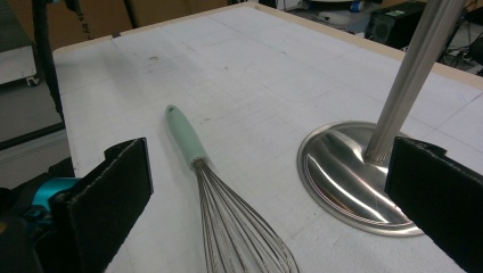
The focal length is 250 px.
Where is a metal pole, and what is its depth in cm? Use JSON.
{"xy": [441, 13], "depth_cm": 15.1}
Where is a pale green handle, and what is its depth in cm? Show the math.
Pixel: (181, 129)
Endpoints: (175, 138), (193, 129)
Size in pixels = sqrt((193 - 175)^2 + (138 - 129)^2) = 20 px
Actual size: about 2.3 cm
Distance = focal length * actual size / size in pixels = 250 * 2.3 / 20 = 28.8 cm
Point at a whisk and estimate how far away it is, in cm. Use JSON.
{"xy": [245, 248], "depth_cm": 19.9}
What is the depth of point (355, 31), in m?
2.208
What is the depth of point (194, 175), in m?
0.259
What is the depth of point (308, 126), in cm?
30.5
